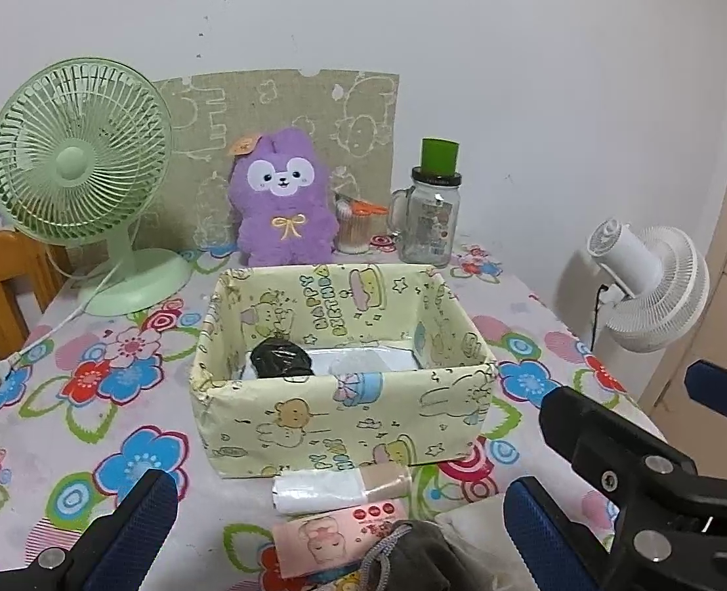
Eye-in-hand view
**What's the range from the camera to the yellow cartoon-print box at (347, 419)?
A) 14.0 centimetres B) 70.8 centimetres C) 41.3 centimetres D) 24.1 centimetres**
D)

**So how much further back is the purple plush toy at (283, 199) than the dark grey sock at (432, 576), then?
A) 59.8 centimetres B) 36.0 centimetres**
B)

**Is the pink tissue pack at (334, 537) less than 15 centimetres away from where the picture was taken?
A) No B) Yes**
A)

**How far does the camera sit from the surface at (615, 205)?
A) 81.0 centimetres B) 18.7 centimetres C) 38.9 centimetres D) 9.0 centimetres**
A)

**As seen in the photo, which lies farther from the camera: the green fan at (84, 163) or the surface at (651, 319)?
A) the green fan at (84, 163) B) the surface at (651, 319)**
B)

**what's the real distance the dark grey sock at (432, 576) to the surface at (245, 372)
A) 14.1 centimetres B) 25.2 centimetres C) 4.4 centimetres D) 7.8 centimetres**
B)

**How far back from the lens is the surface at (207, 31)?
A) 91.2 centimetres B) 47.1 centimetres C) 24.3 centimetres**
B)

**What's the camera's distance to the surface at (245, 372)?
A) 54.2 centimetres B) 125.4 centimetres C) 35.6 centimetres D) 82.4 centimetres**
C)

